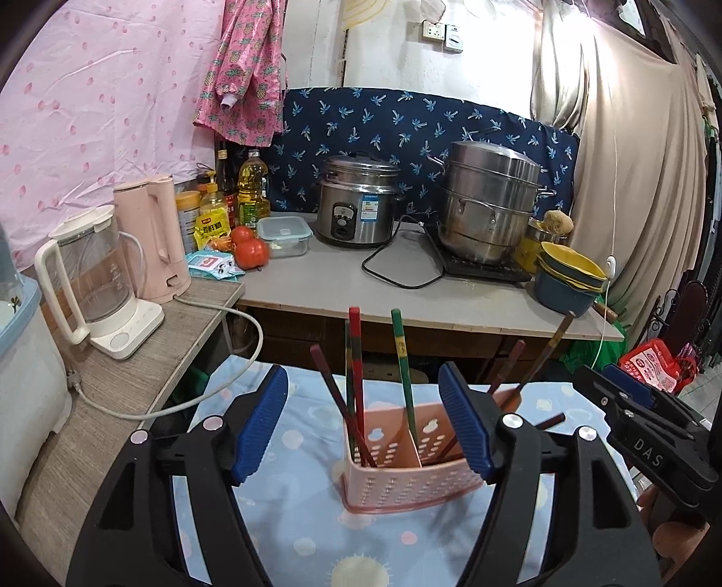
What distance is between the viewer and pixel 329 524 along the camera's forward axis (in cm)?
23.6

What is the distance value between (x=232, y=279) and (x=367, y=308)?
305 mm

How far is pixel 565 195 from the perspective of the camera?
0.818m

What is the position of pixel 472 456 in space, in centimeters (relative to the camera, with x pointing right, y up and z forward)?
(3.5, -5.1, 7.1)

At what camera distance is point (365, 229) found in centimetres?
78.6

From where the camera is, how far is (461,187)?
65.8 centimetres

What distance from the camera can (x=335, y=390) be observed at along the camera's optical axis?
20.8 cm

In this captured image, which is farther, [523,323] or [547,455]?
[523,323]

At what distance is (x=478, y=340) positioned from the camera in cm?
71.3

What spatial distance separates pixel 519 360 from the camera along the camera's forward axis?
29.82 inches

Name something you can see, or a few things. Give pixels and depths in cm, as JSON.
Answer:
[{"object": "caddy", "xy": [397, 479], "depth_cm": 19.6}]

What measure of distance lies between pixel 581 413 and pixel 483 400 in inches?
20.22

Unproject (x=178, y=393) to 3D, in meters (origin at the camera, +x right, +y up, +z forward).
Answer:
(-0.434, -0.237, 0.521)

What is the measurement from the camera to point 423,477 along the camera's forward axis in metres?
0.197

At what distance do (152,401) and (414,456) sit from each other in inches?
13.19

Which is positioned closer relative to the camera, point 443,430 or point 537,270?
point 443,430

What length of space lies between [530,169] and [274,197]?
95.9 centimetres

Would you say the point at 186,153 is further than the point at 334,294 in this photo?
Yes
